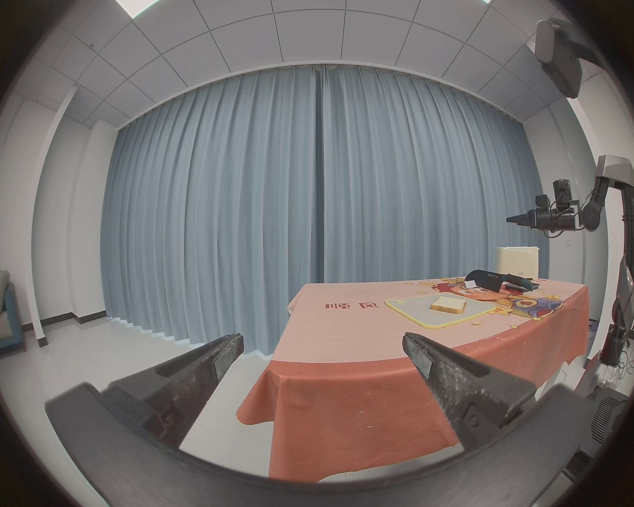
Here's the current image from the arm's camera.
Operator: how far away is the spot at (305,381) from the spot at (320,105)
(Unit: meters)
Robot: 1.83
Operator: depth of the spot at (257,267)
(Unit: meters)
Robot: 1.29
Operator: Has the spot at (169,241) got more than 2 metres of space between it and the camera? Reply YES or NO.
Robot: NO.
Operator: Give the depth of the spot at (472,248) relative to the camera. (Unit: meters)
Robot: 1.23
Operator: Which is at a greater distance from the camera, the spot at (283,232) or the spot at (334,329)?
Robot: spot at (283,232)
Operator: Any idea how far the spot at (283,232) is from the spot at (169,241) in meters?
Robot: 1.14
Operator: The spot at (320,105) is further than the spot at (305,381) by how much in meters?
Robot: 1.08
